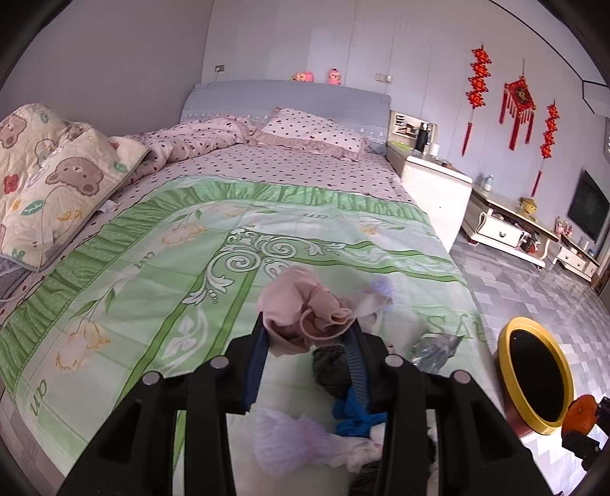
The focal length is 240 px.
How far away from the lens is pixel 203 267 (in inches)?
16.40

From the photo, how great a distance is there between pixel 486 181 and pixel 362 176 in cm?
182.5

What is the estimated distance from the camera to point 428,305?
0.379m

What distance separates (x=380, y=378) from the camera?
0.073m

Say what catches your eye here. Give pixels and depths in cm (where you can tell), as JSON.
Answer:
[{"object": "crumpled pink cloth", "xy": [305, 309], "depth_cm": 11.1}, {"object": "green bedspread", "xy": [152, 267], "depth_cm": 38.8}, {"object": "bear-print quilt", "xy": [49, 171]}, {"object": "white bedside cabinet", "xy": [434, 182], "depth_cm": 112.9}, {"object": "dotted pillow", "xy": [312, 129], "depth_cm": 150.5}]

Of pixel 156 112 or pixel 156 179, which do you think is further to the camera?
pixel 156 112

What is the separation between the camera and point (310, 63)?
170.1cm

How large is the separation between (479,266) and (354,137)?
1.377 m

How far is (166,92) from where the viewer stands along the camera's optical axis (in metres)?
1.499

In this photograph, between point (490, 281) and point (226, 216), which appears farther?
point (490, 281)

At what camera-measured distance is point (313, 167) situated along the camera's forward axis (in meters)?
1.182

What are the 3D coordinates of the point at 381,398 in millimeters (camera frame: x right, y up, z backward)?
(25, -45, -64)

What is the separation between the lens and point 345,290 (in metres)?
0.404

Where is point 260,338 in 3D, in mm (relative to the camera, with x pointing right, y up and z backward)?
(-20, -35, -98)

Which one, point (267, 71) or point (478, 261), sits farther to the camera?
point (267, 71)

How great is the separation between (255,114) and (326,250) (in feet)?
5.973

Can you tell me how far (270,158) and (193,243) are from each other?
935 mm

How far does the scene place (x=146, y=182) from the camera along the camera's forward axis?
760mm
